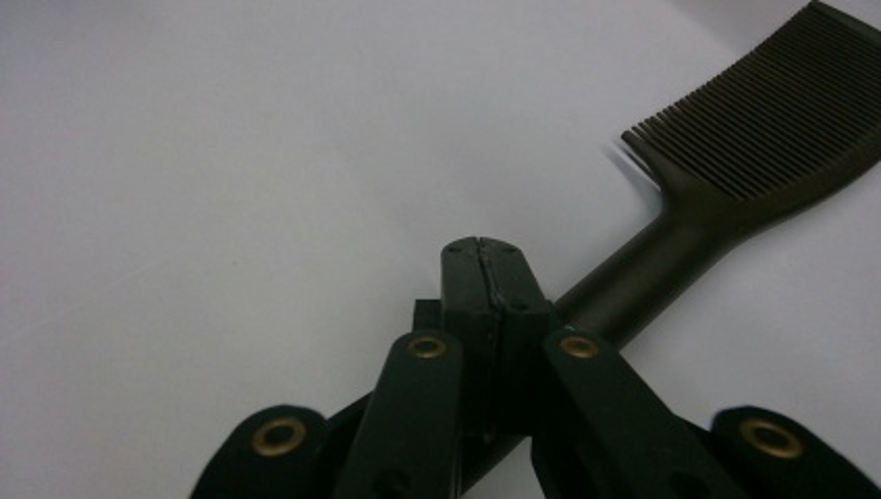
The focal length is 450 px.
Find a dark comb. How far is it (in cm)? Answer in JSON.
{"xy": [765, 140], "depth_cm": 12.9}
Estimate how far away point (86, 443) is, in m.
0.115
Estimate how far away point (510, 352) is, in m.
0.075
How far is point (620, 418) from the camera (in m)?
0.055
